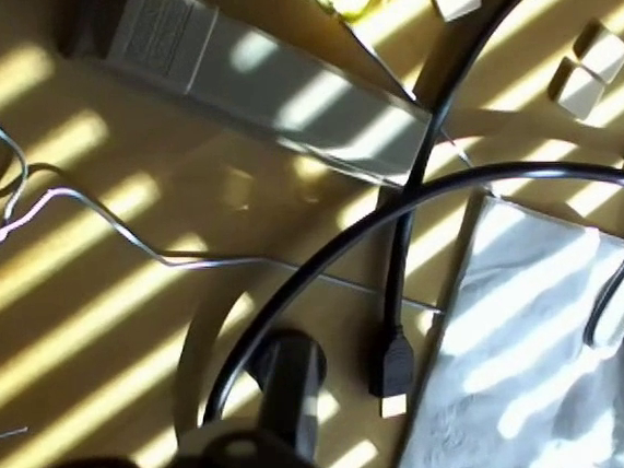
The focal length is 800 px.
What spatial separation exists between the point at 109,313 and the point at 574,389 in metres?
0.219

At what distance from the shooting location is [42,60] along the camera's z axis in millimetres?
305

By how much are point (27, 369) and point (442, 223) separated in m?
0.180

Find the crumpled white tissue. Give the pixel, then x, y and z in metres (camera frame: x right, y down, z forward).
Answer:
(544,339), at (0.111, 0.050, 0.371)

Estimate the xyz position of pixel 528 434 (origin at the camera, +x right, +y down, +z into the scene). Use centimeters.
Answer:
(10.4, 9.7, 37.5)

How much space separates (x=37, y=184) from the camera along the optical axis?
0.313 m

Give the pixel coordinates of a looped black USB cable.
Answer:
(554, 166)

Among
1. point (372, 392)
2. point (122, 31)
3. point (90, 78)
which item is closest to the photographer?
point (122, 31)

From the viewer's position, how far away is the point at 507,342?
36.7 centimetres

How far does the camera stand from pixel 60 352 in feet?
1.072

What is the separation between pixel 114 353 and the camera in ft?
1.088

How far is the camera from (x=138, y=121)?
31.7 centimetres

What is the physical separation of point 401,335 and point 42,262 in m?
0.149

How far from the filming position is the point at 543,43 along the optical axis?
34.1 centimetres

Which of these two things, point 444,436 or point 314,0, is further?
point 444,436

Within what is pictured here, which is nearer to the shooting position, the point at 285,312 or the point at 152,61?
the point at 152,61

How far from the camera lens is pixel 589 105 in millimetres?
346

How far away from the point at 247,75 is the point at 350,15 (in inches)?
2.17

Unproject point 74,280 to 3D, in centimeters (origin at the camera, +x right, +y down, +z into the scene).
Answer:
(-9.2, 1.8, 32.3)
